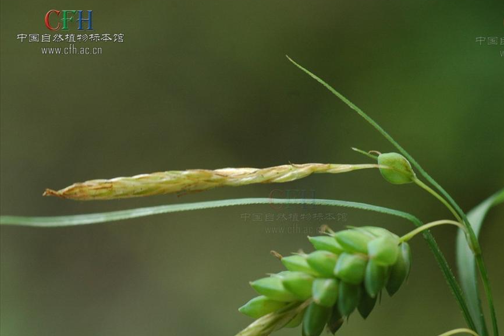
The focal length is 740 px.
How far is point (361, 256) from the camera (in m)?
0.067
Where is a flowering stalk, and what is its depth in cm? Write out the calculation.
Pixel: (194, 180)
Opposite edges: (43, 194), (377, 165)
Size in pixels = sqrt((377 - 43)**2 + (194 - 165)**2) = 335 px
True size ~ 3.2 cm
Distance = focal length * true size / size in pixels = 740 * 3.2 / 335 = 7.1 cm
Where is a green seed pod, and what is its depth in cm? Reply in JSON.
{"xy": [399, 269], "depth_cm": 6.8}
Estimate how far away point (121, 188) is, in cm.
7.1
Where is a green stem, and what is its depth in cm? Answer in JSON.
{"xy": [462, 331], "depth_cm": 7.0}
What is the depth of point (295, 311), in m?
0.069
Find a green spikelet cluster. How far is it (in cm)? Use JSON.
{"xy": [330, 280], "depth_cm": 6.7}
